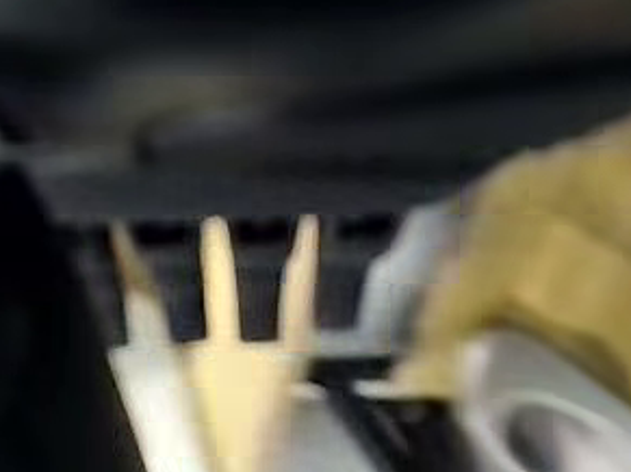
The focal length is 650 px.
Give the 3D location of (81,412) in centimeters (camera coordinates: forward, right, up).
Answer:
(7.1, -2.7, -2.0)

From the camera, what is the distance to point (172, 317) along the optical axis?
0.139m

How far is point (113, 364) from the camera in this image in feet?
0.260

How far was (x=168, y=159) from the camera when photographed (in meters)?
0.065

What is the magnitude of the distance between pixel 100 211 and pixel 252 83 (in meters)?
0.033

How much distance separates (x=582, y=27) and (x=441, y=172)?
19 millimetres

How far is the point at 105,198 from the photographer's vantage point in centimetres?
7.4

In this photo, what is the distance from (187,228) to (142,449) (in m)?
0.046

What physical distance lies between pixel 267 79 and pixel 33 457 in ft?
0.149

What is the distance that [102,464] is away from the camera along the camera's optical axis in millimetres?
74

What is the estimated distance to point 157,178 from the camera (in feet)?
0.228

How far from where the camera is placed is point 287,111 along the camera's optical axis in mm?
59

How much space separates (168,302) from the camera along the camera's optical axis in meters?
0.135

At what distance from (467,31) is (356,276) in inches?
2.91

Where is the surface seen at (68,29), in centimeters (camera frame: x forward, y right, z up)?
(4.9, -1.8, 1.5)

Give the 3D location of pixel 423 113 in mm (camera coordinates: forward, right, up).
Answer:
(61, 9, 11)

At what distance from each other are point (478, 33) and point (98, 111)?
3.1cm

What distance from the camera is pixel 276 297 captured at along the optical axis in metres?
0.139
